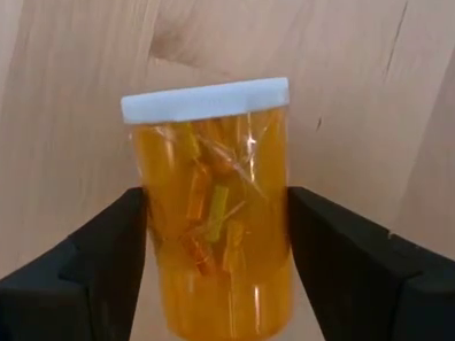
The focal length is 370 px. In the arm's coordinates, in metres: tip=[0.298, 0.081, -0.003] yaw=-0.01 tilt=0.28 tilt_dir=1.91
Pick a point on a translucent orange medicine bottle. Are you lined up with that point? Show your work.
Translucent orange medicine bottle: at (207, 129)
Going straight down, the gripper lands at: (221, 210)
Offset right in the image ~ -0.003 m
Offset up in the image ~ 0.025 m
Image right, in the arm's axes = (cos(yaw), sin(yaw)) = (cos(-0.01), sin(-0.01)) = (1.000, -0.010)
Image up, in the arm's axes = (-sin(yaw), cos(yaw)) = (0.010, 1.000)
Move = offset right * image right + offset up * image up = -0.003 * (1.000, -0.010) + 0.025 * (0.010, 1.000) = (-0.003, 0.025) m
Goal = tip + move = (0.298, 0.081) + (-0.003, 0.025) = (0.295, 0.106) m
Length of the move = sqrt((-0.003)**2 + 0.025**2) = 0.025 m
Lined up (within 0.02 m)? 0.025 >= 0.02, so no
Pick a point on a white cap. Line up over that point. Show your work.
White cap: at (230, 99)
Going straight down, the gripper lands at: (221, 210)
Offset right in the image ~ 0.002 m
Offset up in the image ~ 0.032 m
Image right, in the arm's axes = (cos(yaw), sin(yaw)) = (cos(-0.01), sin(-0.01)) = (1.000, -0.010)
Image up, in the arm's axes = (-sin(yaw), cos(yaw)) = (0.010, 1.000)
Move = offset right * image right + offset up * image up = 0.002 * (1.000, -0.010) + 0.032 * (0.010, 1.000) = (0.002, 0.032) m
Goal = tip + move = (0.298, 0.081) + (0.002, 0.032) = (0.300, 0.113) m
Length of the move = sqrt(0.002**2 + 0.032**2) = 0.032 m
Lined up to begin with (within 0.02 m)? 0.032 >= 0.02, so no
